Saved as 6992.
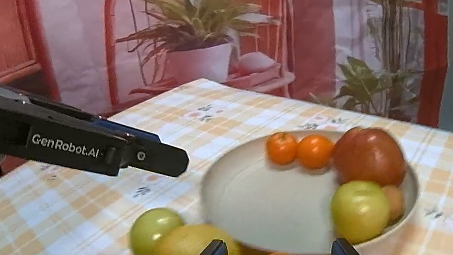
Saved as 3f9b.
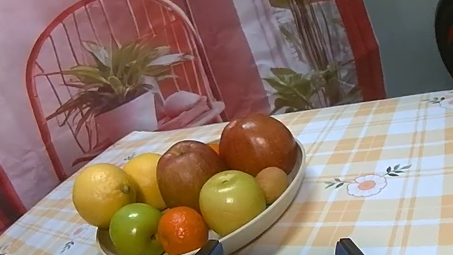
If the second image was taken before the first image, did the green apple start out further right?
no

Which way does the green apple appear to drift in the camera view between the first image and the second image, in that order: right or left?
left

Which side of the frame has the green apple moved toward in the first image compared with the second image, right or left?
right

